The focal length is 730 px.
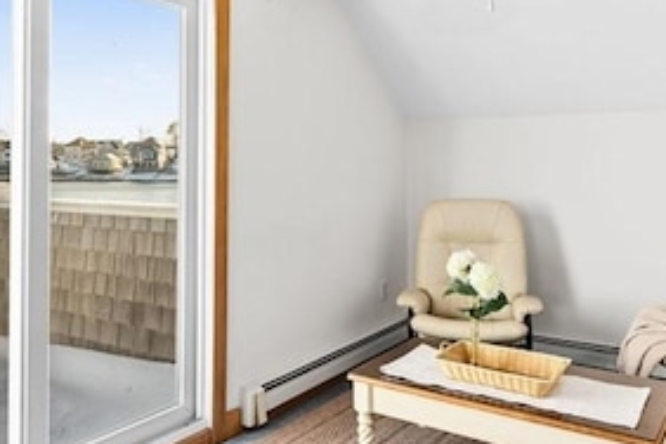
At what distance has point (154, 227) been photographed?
3.27 m

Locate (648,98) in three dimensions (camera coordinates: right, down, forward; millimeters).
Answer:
(1822, -748, 4488)

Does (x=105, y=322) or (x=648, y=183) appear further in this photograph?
(x=648, y=183)

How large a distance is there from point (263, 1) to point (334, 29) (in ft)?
2.42

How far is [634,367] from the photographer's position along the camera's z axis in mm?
3822

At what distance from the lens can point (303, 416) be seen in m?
3.89

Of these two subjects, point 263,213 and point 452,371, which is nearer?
point 452,371

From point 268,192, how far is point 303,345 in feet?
3.06

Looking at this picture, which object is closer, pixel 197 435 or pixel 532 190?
pixel 197 435

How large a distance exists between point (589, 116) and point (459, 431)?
252cm

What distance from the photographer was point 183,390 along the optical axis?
3.45 m

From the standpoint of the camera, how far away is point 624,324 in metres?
4.74

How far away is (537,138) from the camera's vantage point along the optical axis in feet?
16.0

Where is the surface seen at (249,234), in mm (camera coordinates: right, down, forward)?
(-432, 57, 3672)

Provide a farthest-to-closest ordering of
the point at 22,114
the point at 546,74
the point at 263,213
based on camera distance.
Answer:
the point at 546,74 → the point at 263,213 → the point at 22,114

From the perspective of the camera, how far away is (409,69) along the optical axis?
4.81 meters

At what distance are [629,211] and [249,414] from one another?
2599 mm

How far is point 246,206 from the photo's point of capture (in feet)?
12.0

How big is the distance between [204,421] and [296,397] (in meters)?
0.74

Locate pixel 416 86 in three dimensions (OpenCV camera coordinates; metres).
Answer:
(0.55, -0.92, 4.94)

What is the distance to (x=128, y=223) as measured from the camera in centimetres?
313

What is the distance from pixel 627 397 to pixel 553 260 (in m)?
1.98

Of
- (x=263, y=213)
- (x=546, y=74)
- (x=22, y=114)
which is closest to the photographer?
(x=22, y=114)
